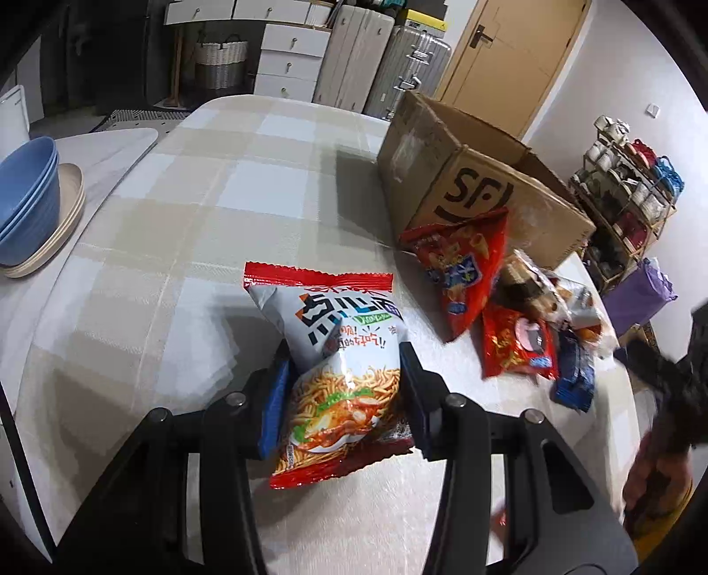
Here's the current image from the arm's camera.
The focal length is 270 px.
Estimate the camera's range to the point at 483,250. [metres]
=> 0.184 metres.
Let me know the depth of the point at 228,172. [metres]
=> 0.249 metres.
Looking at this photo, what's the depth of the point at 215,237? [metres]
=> 0.195 metres.
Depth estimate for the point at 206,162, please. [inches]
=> 9.9 inches.
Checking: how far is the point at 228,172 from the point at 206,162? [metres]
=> 0.037 metres.
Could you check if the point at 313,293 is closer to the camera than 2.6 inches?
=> No.
